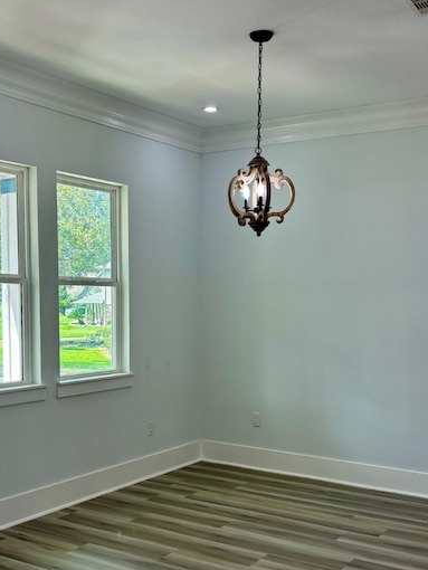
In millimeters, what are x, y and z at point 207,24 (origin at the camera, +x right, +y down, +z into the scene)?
(-37, -1328, 3690)

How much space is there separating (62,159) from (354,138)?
2.24 metres

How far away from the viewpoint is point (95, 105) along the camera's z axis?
4934mm

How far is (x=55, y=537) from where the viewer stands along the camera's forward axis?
4.00m

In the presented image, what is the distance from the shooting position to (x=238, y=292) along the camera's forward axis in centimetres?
593

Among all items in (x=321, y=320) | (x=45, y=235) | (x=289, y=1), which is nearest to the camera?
(x=289, y=1)

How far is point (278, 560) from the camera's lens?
3.70 metres

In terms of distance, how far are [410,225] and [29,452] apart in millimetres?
3173

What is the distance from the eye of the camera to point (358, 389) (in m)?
5.34

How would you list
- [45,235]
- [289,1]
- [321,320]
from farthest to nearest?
[321,320] > [45,235] > [289,1]

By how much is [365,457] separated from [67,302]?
2.58m

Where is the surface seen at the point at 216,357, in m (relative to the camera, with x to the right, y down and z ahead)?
(0.02, 0.64, 6.04)

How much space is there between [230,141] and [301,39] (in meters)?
2.08

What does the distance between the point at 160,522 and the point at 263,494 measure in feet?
3.27

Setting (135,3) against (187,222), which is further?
(187,222)

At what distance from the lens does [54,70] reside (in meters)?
4.46

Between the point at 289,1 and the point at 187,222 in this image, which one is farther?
the point at 187,222

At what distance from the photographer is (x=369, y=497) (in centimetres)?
497

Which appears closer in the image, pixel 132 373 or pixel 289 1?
pixel 289 1

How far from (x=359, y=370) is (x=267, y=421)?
926 millimetres

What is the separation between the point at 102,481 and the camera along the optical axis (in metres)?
4.94

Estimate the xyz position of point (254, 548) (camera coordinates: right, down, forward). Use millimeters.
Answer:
(237, 1536, 3879)

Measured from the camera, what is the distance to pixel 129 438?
17.2 ft
